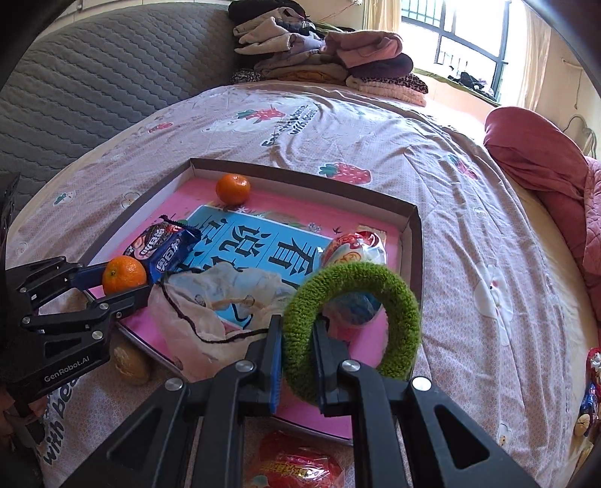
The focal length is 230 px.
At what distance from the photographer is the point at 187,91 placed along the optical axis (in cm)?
70.9

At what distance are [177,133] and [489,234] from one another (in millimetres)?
604

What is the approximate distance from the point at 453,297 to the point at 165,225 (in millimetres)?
284

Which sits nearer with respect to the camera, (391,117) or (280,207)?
(280,207)

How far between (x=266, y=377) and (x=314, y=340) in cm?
3.1

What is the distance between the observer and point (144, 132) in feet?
1.396

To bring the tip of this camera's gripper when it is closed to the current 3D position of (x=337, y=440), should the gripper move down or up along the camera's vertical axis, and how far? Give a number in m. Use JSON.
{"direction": "down", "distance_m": 0.054}

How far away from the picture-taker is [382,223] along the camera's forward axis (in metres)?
0.234

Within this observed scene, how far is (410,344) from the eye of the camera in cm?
10.1

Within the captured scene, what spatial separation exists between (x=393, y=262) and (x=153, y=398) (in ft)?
0.673

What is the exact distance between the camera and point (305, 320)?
10.6 centimetres

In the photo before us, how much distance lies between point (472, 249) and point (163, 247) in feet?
1.068

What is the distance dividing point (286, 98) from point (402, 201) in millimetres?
526

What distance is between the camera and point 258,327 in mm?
122

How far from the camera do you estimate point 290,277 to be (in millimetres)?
190

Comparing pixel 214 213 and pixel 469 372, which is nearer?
pixel 469 372

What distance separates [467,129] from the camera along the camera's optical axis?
22.05 inches

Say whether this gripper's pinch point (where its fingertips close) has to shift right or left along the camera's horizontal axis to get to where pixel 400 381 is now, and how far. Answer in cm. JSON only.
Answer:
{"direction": "right", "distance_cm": 3.7}

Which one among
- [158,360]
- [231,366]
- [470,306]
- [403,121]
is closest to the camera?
[231,366]

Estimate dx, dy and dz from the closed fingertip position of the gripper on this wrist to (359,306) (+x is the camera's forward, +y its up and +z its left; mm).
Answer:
(4, 11, -35)

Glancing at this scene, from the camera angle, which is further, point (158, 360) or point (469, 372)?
point (469, 372)

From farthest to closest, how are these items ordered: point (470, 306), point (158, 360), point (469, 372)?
point (470, 306) → point (469, 372) → point (158, 360)

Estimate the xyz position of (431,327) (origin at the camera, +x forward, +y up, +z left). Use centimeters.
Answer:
(16.4, -5.4, -11.0)

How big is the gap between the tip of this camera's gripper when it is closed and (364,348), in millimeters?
56

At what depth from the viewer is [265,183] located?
0.261 meters

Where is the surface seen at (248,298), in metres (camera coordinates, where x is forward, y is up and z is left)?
(0.136, -0.022, 0.030)

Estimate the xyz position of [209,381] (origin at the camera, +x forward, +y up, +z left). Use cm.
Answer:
(7.4, -4.4, 3.3)
